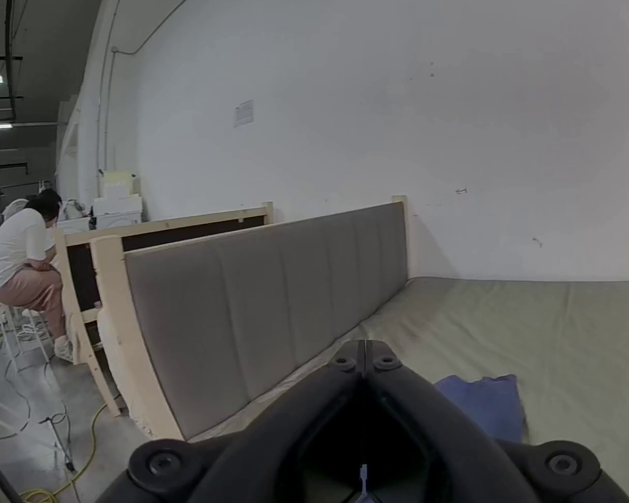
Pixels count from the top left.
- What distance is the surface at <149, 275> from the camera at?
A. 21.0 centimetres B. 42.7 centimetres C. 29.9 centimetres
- B
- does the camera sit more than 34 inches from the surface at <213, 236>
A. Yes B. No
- B
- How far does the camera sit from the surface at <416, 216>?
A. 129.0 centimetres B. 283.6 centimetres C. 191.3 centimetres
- A
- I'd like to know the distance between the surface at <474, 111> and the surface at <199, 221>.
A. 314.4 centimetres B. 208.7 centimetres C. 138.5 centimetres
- C
